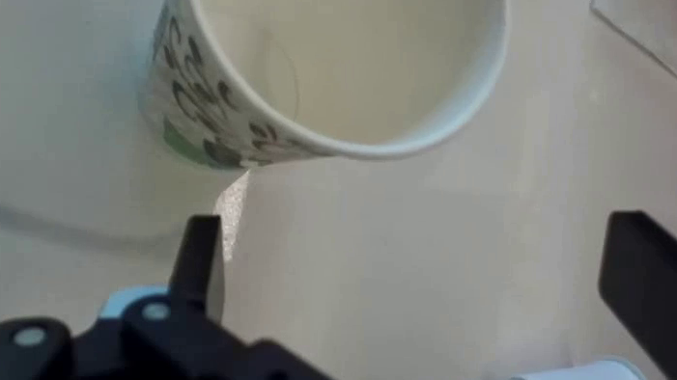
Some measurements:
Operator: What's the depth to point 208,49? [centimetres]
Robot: around 14.7 cm
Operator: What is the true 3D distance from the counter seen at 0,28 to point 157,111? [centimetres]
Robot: around 6.4 cm
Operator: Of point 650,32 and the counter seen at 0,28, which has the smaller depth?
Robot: the counter seen at 0,28
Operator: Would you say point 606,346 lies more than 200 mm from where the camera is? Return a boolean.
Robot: true
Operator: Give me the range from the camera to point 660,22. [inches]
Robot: around 15.3 in
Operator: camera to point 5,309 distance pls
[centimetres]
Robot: around 22.4 cm
